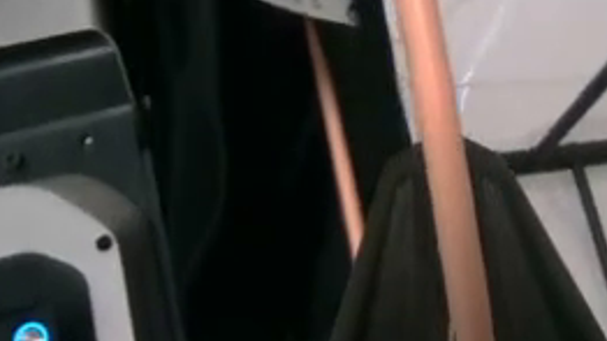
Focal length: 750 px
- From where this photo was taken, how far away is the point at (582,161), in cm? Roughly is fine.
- Roughly 122 centimeters
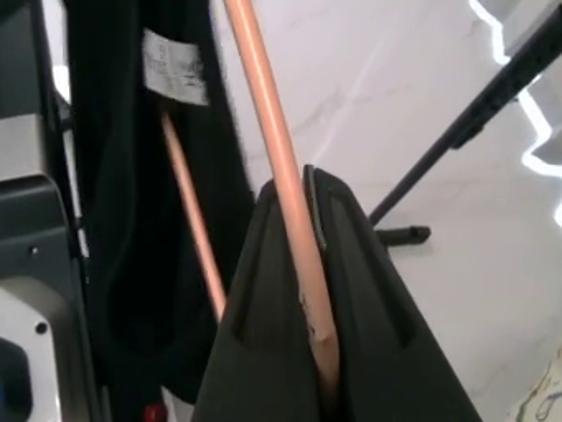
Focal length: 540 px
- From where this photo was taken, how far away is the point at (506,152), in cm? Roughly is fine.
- Roughly 149 centimeters
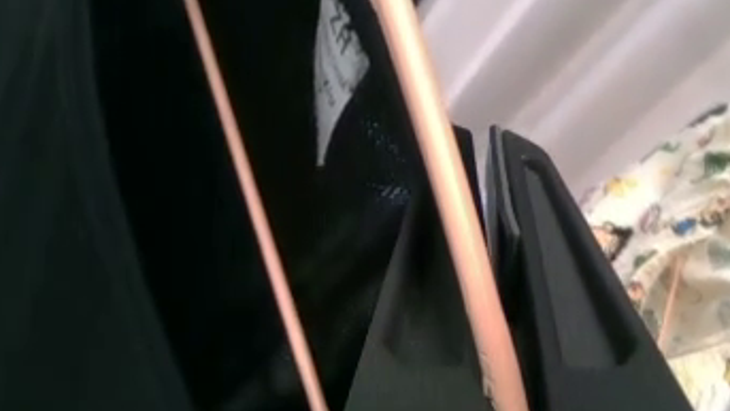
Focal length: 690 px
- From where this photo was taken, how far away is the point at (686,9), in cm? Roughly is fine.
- Roughly 99 centimeters
